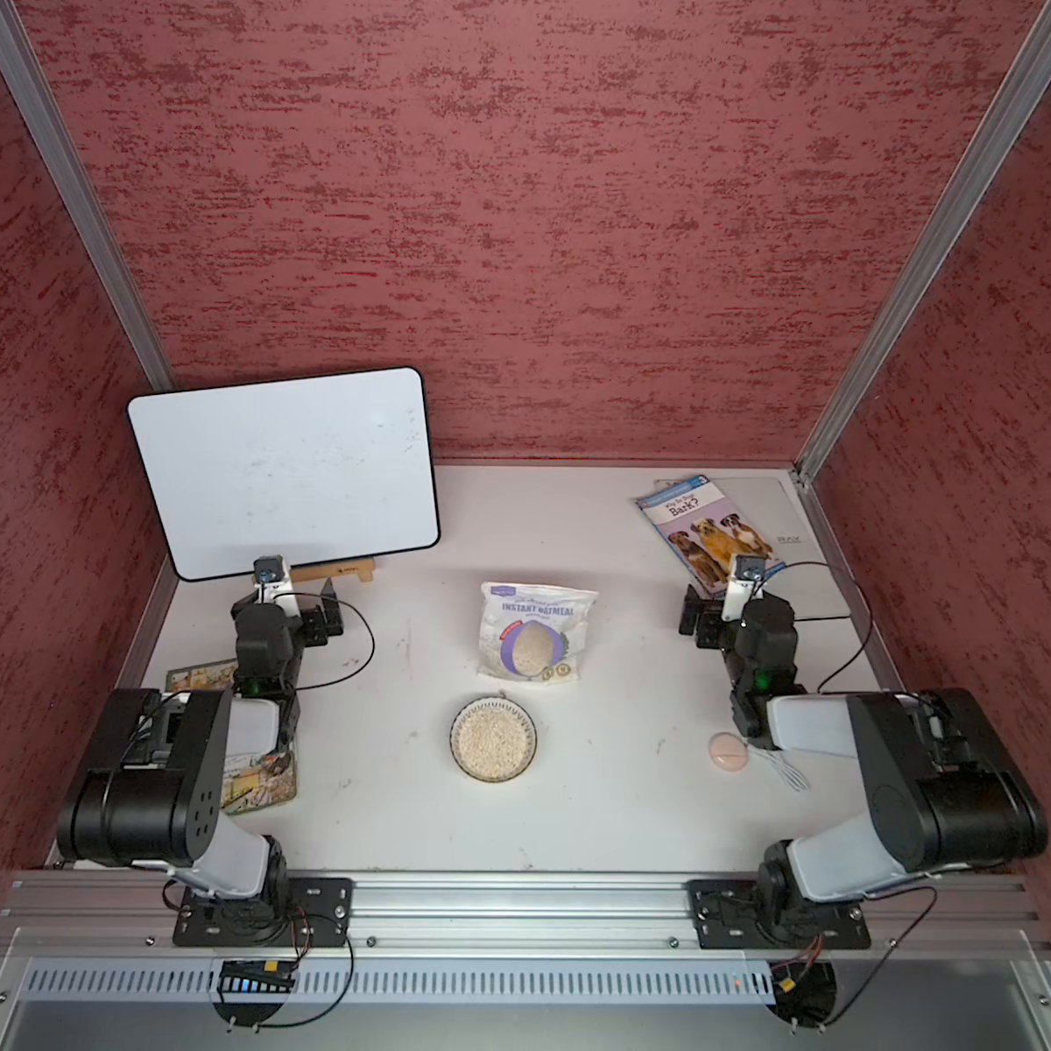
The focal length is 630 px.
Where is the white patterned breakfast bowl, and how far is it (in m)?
(494, 738), 0.839 m
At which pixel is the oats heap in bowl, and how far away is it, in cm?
(493, 738), 83.9 cm
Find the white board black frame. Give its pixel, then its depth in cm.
(251, 476), 94.6 cm
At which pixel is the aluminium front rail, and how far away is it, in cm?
(924, 932), 71.5 cm
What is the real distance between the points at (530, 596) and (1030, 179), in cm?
80.1
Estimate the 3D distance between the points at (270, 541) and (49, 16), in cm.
68.2
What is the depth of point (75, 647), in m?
0.889
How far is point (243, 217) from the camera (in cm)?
90.2
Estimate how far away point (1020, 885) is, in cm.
78.1
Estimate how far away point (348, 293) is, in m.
0.989
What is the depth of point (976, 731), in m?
0.491
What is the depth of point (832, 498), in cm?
121.4
